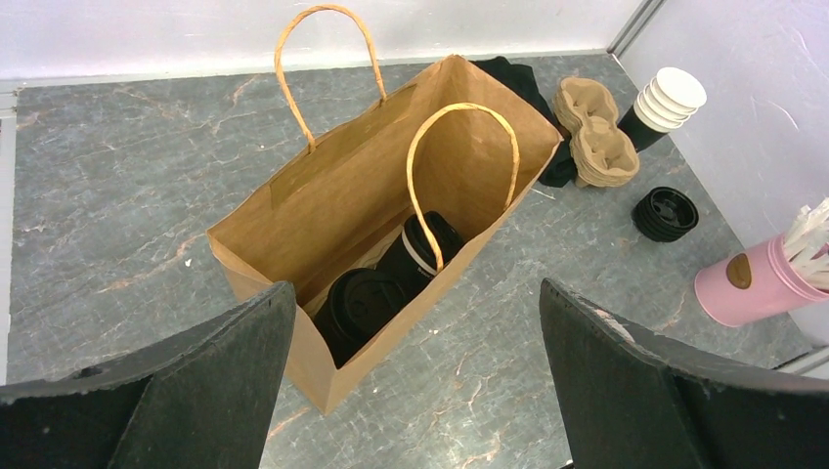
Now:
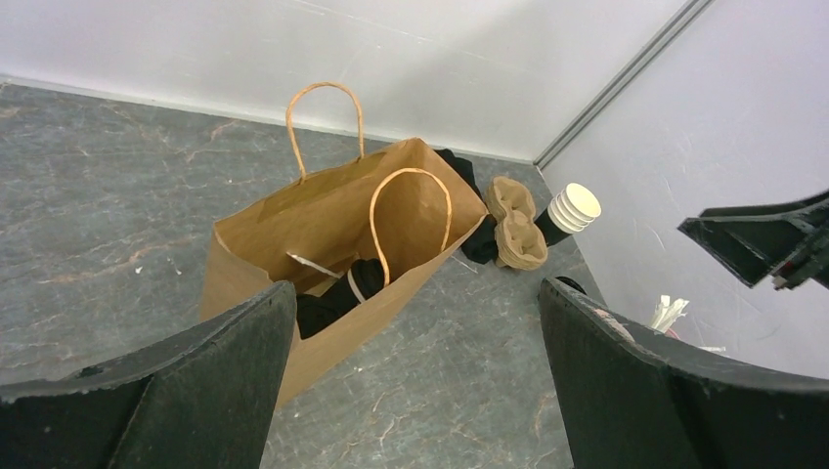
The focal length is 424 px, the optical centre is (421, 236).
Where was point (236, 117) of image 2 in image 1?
[255, 72]
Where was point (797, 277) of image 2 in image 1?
out of view
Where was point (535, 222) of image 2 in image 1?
[618, 125]
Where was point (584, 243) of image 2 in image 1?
[683, 140]
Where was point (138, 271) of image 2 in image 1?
[188, 263]
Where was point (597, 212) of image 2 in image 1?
[701, 99]
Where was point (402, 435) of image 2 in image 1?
[492, 396]
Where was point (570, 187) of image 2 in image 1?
[661, 73]
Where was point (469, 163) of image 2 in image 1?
[529, 68]
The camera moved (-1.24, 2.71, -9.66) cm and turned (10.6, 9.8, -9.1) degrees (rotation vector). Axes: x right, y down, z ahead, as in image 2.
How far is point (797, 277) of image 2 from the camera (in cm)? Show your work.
Match in image 1: out of view, so can't triangulate
Estimated depth ≈ 35.6 cm
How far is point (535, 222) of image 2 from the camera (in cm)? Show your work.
Match in image 1: (618, 125)
Lens distortion: small
Without the rotation = (618, 125) rotated by (-10.6, -9.8, 9.1) degrees = (540, 234)
Disparity in y = 234 − 222 = 12 px
Pixels from centre = 234 − 236 = -2 px
Depth = (focal length × move down − pixels from centre × move ahead) ÷ disparity = (424 × 2.71 − (-2) × (-9.66)) ÷ 12 = (1149.04 − 19.32) ÷ 12 = 1129.72 ÷ 12 = 94.1 cm
